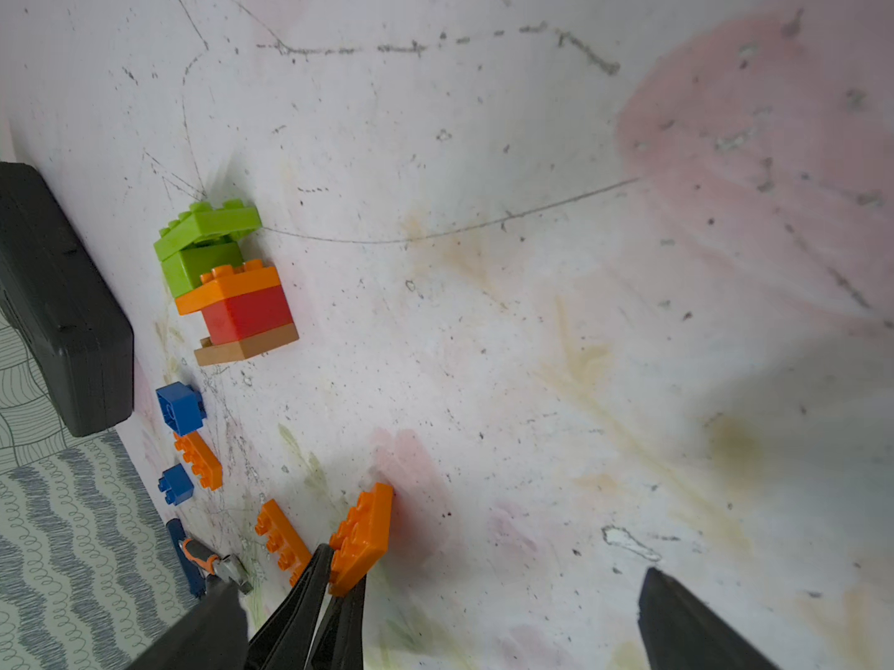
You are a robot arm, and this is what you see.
- Told to pick the object farther left in the photo, which should the robot choose: the small blue brick at (182, 408) or the orange brick at (360, 537)? Answer in JSON.
- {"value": "the small blue brick"}
- Suppose we store range-from-camera for the small blue brick at (182, 408) and the orange brick at (360, 537). Which gets the maximum of the two ranges, the orange brick at (360, 537) or the small blue brick at (182, 408)? Answer in JSON.
- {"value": "the small blue brick"}
- Which side of the image has the small blue brick at (182, 408) in it, left or right? Answer in JSON.
- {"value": "left"}
- If a portrait-mode effect kept the foreground crisp and blurred the background, which of the small blue brick at (182, 408) or the orange brick at (360, 537) would end up sharper? Answer in JSON.
- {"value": "the orange brick"}
